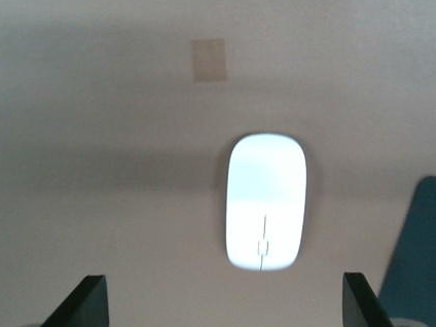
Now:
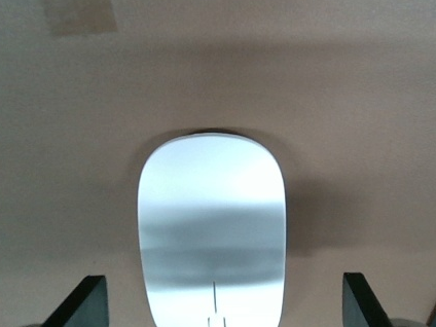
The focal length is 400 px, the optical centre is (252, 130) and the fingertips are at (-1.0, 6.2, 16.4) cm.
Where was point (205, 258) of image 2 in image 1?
[262, 201]
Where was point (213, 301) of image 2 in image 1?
[263, 228]
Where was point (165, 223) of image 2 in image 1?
[242, 179]
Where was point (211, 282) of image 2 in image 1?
[263, 215]
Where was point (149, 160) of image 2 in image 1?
[236, 145]
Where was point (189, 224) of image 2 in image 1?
[255, 180]
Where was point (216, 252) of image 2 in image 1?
[268, 198]
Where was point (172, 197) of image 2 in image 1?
[247, 165]
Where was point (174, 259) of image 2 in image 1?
[245, 199]
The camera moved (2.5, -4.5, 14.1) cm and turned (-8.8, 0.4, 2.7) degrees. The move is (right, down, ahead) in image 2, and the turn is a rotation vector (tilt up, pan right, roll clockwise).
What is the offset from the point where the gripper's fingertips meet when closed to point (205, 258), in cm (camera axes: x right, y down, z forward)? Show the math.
Same point in image 1: (262, 201)
Lens distortion: small
Without the rotation = (262, 201) rotated by (8.8, -0.4, -2.7) degrees = (261, 138)
Parallax in y = 138 - 258 = -120 px
Pixels from centre = 138 - 130 = 8 px
Depth = (focal length * move down - pixels from centre * move ahead) / parallax = (400 * (-4.5) - 8 * 14.1) / (-120) = (-1800 - 112.8) / (-120) = -1912.8 / (-120) = 15.9 cm
Right of the camera = (x - centre x) * depth / focal length = (205 - 252) * 15.9 / 400 = -1.9 cm
Down from the camera = (y - centre y) * depth / focal length = (258 - 130) * 15.9 / 400 = 5.1 cm
Offset = (right, down, depth) - fingertips = (-1.9, 5.1, 15.9) - (-1.0, 6.2, 16.4) = (-0.9, -1.1, -0.5) cm
If I closed now, would that point be between the fingertips? maybe
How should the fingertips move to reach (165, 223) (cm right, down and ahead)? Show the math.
Same point in image 1: (242, 179)
Lens distortion: small
Without the rotation = (242, 179) rotated by (8.8, -0.4, -2.7) degrees = (240, 118)
Parallax in y = 118 - 223 = -105 px
Pixels from centre = 118 - 130 = -12 px
Depth = (focal length * move down - pixels from centre * move ahead) / parallax = (400 * (-4.5) - (-12) * 14.1) / (-105) = (-1800 - (-169.2)) / (-105) = -1630.8 / (-105) = 15.5 cm
Right of the camera = (x - centre x) * depth / focal length = (165 - 252) * 15.5 / 400 = -3.4 cm
Down from the camera = (y - centre y) * depth / focal length = (223 - 130) * 15.5 / 400 = 3.6 cm
Offset = (right, down, depth) - fingertips = (-3.4, 3.6, 15.5) - (-1.0, 6.2, 16.4) = (-2.4, -2.6, -0.9) cm
If I closed now, would that point be between the fingertips? no
